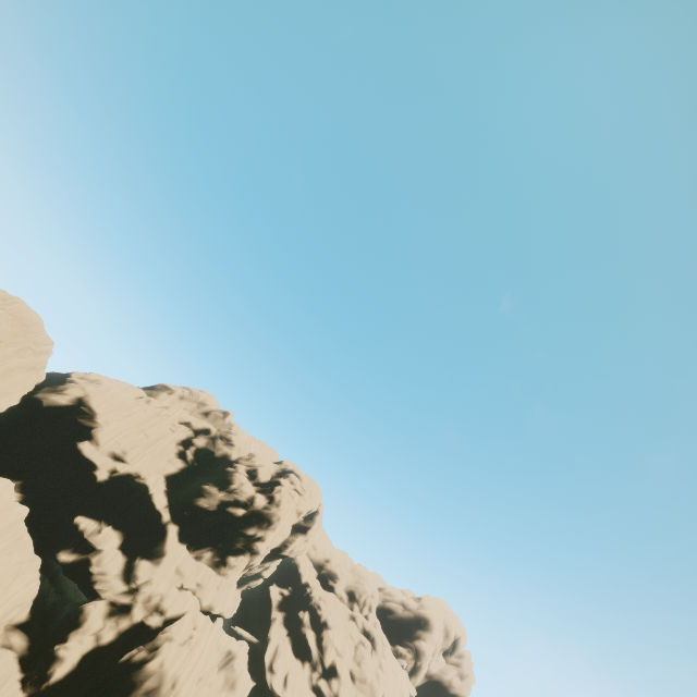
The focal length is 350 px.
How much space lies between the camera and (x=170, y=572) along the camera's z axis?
1447 inches

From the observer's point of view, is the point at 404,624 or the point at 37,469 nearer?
the point at 37,469

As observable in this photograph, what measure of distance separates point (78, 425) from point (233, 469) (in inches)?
761

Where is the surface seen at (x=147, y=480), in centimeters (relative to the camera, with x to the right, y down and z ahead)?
(-2395, 1577, 4153)

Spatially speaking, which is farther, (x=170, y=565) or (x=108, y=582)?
(x=170, y=565)

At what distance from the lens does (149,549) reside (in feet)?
124

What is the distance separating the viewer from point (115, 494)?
130ft

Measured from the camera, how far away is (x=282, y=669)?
45031mm

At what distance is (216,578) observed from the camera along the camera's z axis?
131ft

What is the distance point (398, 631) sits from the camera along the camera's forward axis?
70688 millimetres

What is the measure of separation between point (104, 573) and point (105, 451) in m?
13.7

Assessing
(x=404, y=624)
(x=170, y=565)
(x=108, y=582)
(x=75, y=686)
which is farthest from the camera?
(x=404, y=624)

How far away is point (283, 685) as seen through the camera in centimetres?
4366

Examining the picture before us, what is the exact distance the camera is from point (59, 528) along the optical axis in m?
36.4

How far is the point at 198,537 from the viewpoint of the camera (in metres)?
41.4

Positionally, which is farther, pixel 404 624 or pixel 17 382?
pixel 404 624

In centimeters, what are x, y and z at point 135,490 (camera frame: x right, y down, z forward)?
(-2501, 1669, 4094)

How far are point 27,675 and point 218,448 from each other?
28.1 meters

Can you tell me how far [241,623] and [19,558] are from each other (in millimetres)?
37429

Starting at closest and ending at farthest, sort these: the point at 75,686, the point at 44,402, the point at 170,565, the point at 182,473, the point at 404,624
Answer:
the point at 75,686 → the point at 170,565 → the point at 44,402 → the point at 182,473 → the point at 404,624

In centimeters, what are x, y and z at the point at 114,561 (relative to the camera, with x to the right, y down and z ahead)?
(-2348, 2140, 3503)

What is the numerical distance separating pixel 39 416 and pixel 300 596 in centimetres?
4811

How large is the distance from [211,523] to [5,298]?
3581 cm
